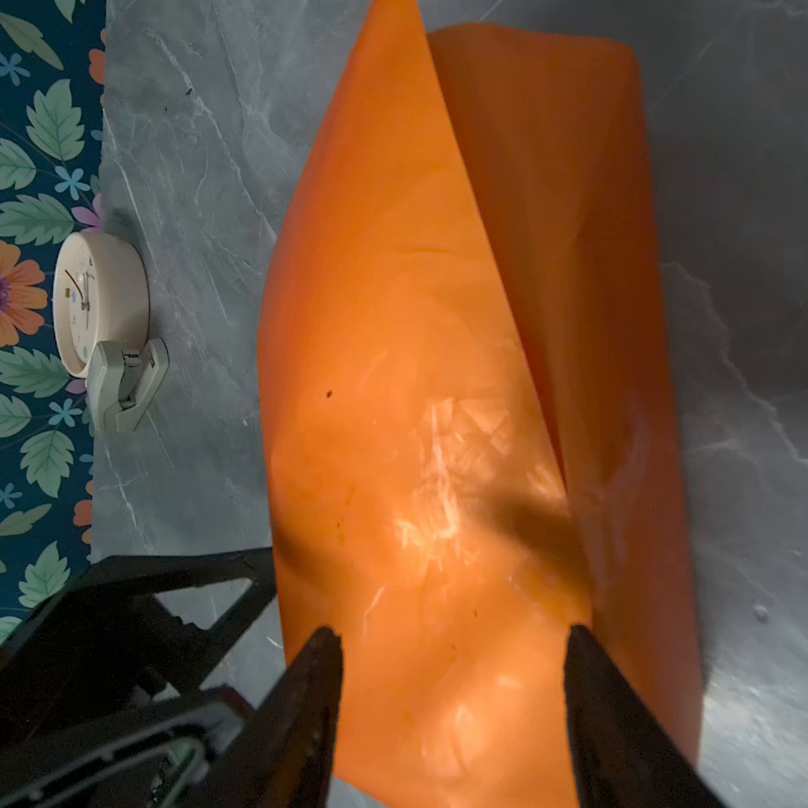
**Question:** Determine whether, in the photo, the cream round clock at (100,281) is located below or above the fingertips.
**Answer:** above

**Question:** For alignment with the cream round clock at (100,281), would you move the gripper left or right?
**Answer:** left

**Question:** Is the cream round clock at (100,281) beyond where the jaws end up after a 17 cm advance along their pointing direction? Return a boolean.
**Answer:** true

